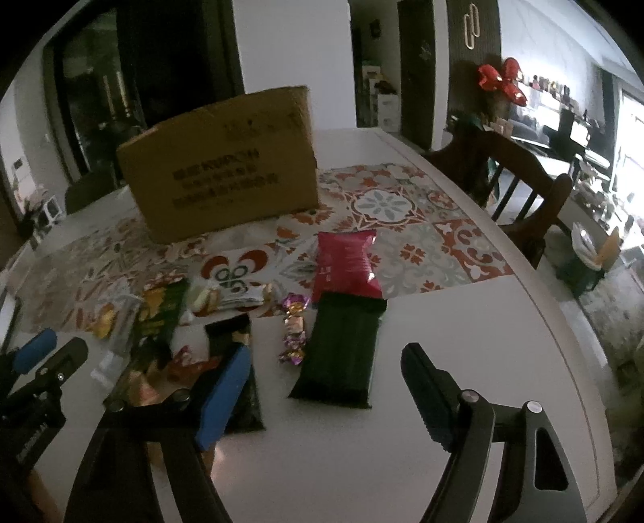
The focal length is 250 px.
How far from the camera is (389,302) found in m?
0.197

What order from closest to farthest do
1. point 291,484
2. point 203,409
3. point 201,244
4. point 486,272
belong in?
point 203,409
point 291,484
point 486,272
point 201,244

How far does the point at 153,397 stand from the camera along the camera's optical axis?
0.121 m

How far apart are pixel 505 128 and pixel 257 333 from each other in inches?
106.73

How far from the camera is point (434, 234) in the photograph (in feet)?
0.829

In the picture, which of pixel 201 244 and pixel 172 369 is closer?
pixel 172 369

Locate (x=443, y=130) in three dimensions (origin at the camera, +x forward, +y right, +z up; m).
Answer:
(1.888, 1.131, 1.404)

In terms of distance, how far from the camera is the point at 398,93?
2582 millimetres

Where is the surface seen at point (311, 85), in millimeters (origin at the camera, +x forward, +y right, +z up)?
(1030, -78, 1022)

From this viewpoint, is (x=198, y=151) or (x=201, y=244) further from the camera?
(x=201, y=244)

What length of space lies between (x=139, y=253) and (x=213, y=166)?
7.00 inches

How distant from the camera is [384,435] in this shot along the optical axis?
12.8 cm

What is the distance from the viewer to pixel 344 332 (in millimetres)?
167

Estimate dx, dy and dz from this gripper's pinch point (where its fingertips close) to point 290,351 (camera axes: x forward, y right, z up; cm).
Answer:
(3.4, -2.5, -1.4)

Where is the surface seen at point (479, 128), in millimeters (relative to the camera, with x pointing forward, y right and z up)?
(435, 371, 358)

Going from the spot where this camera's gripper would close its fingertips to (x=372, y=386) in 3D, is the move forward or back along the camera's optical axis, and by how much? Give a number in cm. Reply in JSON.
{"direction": "forward", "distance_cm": 2.2}

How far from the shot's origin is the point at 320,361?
0.501ft

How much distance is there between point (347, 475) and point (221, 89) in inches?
65.69

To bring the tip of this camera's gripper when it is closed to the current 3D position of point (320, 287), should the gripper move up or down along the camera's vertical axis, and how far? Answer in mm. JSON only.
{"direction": "up", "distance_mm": 28}

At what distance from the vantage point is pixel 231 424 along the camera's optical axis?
129mm

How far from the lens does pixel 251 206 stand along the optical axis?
0.277 meters

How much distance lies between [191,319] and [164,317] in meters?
0.028

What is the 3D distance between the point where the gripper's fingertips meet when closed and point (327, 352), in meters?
0.030

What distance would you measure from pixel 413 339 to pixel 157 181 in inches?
11.88

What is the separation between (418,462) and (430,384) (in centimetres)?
8.3

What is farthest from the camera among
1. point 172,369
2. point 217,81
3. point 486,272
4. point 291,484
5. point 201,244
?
point 217,81

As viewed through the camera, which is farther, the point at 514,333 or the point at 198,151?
the point at 198,151
